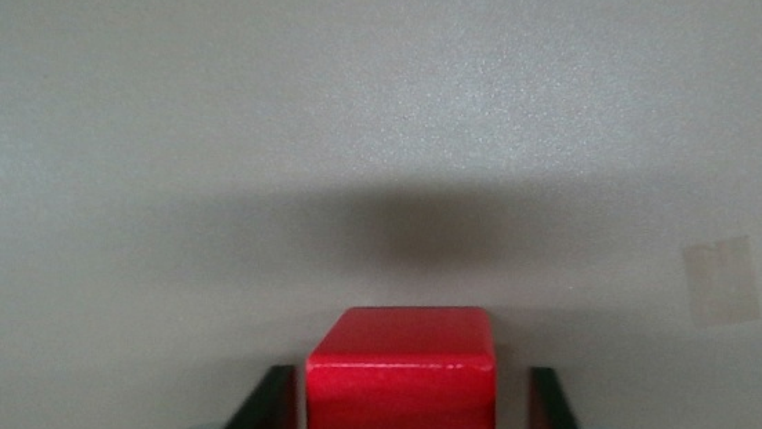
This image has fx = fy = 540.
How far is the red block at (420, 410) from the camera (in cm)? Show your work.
Actual span ≈ 4.9 cm
Opposite edges: (308, 410), (493, 410)
Span in pixels = 493 - 308 = 185 px
Distance from the camera = focal length · actual span / span in pixels = 540 · 4.9 / 185 = 14.3 cm
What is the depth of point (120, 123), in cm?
18.9
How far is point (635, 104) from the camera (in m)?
0.184
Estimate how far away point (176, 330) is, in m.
0.192
